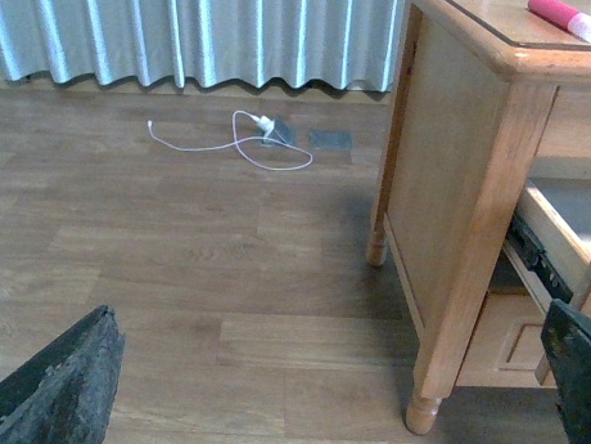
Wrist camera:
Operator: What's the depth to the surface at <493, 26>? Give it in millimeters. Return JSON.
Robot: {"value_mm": 420}
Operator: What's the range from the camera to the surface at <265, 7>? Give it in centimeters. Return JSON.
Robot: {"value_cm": 151.6}
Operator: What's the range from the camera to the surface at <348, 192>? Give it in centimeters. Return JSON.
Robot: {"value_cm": 120.7}
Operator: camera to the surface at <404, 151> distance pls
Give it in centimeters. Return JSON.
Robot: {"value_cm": 76.8}
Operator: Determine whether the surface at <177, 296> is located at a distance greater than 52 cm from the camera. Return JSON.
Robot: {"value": true}
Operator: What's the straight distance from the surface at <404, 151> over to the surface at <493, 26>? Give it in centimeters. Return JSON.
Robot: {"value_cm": 35.2}
